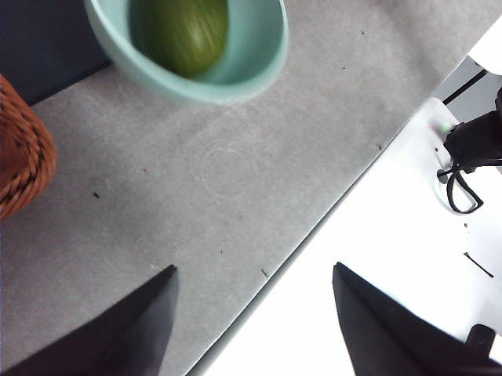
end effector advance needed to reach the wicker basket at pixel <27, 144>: 0.110 meters
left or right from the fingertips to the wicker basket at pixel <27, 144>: Left
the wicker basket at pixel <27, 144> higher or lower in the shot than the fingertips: Higher
